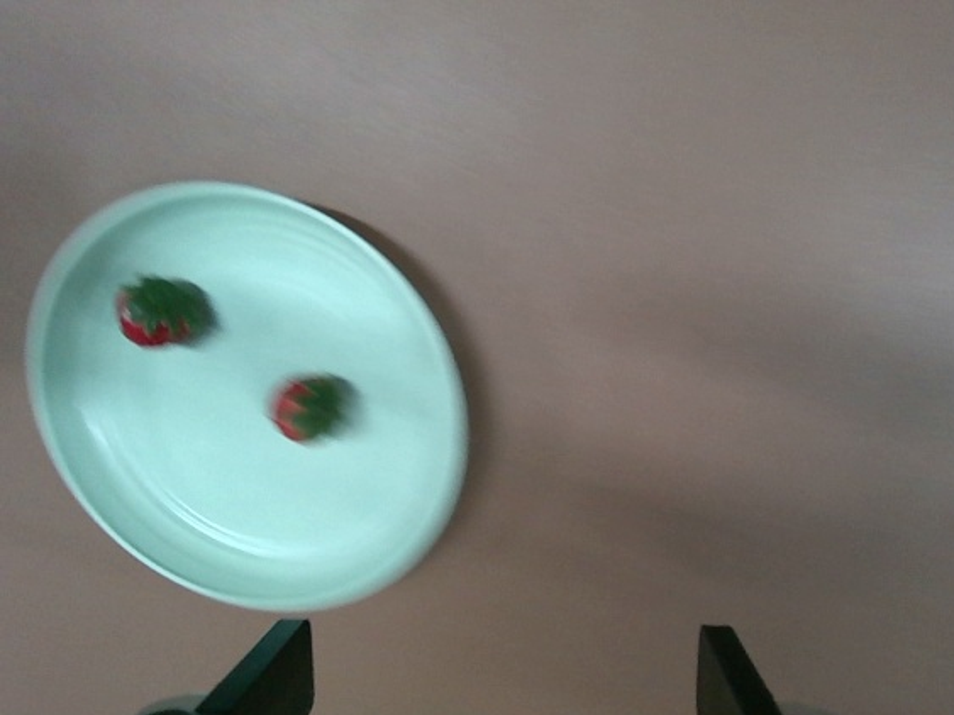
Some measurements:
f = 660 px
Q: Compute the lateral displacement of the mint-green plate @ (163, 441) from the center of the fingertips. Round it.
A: Maybe 18 centimeters left.
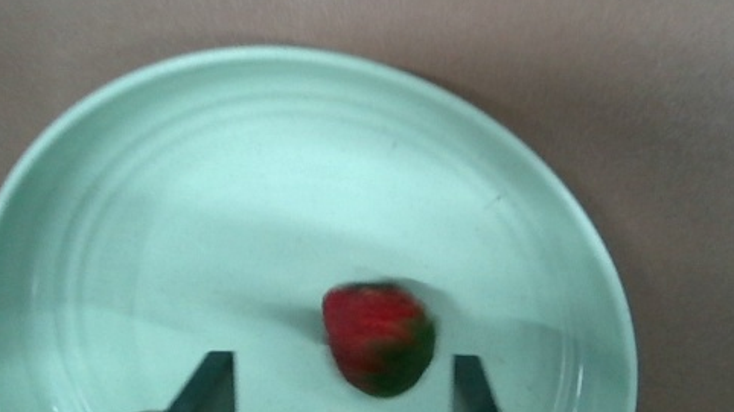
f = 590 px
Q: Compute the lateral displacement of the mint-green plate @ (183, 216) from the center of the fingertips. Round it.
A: Maybe 5 centimeters left.
